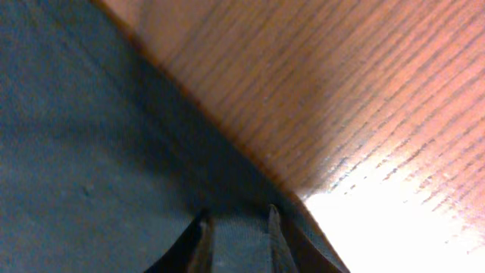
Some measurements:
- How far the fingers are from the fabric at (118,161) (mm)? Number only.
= 56
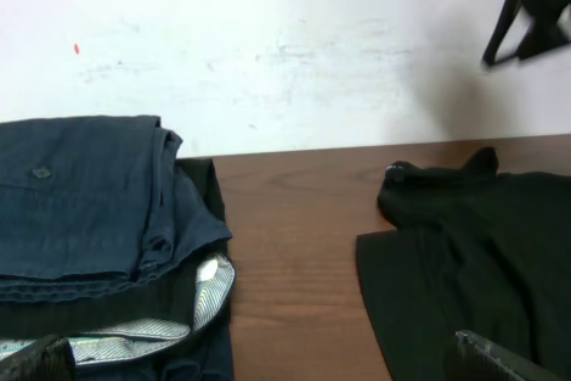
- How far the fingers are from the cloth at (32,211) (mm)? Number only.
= 265
